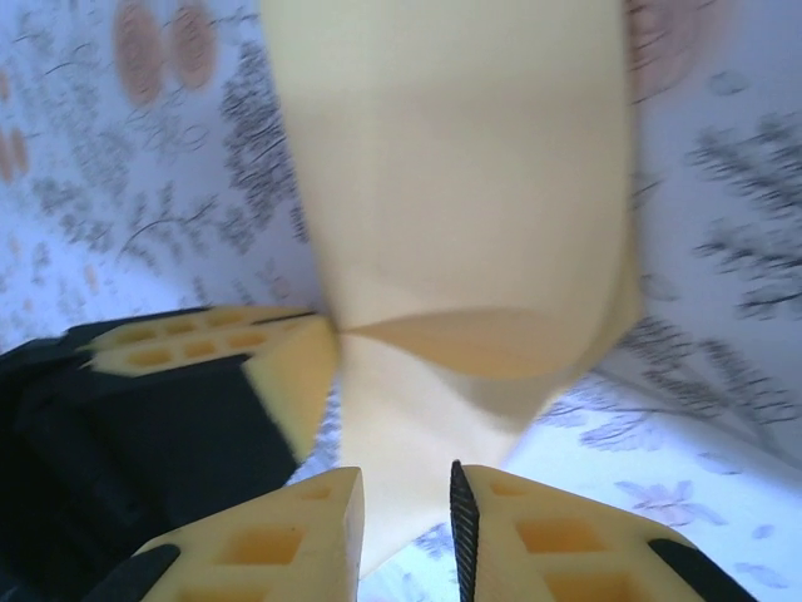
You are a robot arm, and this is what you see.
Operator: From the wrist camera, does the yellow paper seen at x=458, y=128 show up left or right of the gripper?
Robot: right
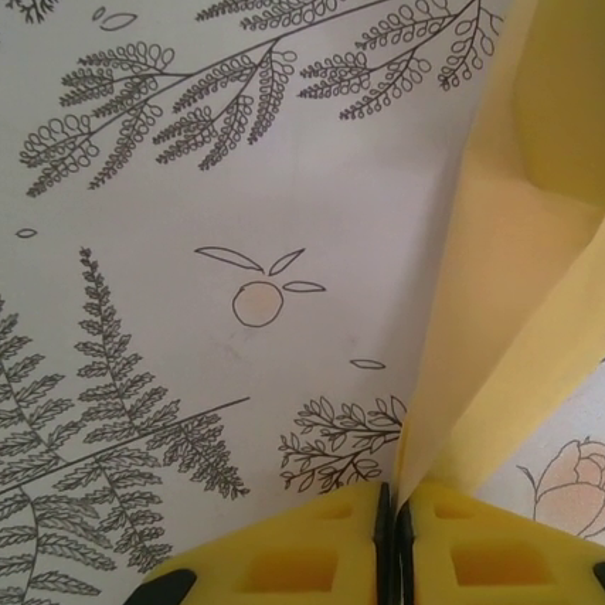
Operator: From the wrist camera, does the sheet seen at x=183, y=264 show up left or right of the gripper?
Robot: left
